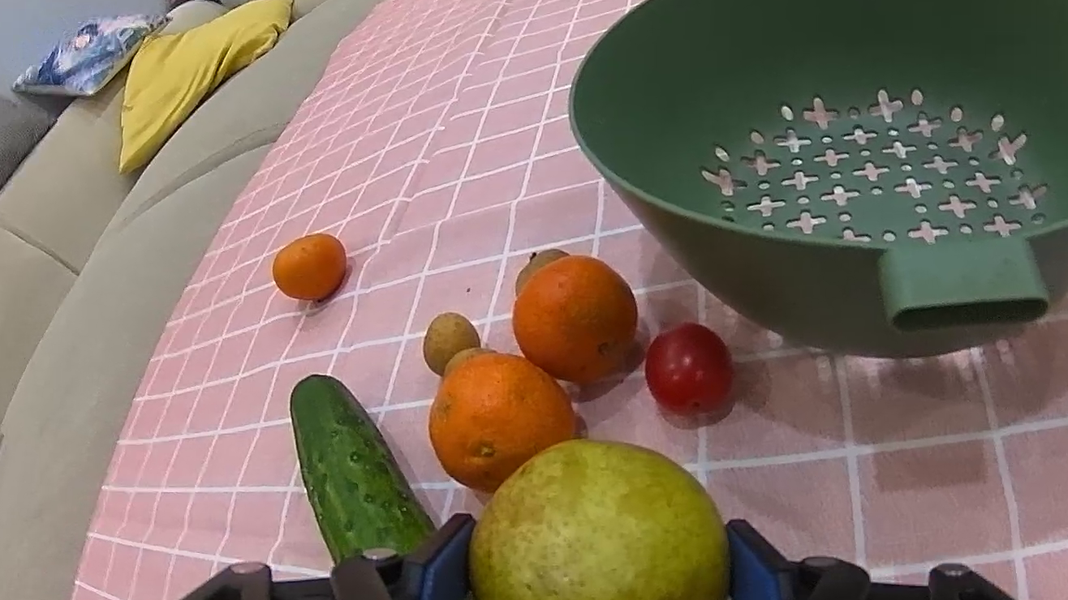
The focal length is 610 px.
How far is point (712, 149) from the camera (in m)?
0.240
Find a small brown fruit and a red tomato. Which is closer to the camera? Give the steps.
Small brown fruit: pixel (450, 332), depth: about 23.4 cm
Red tomato: pixel (689, 362), depth: about 18.7 cm
Depths: 18.7 < 23.4
Closer: red tomato
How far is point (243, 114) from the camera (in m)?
0.745
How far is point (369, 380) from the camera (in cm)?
27.2
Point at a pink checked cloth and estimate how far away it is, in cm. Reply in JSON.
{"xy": [1027, 460], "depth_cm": 14.7}
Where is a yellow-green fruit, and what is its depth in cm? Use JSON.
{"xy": [599, 551], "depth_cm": 10.8}
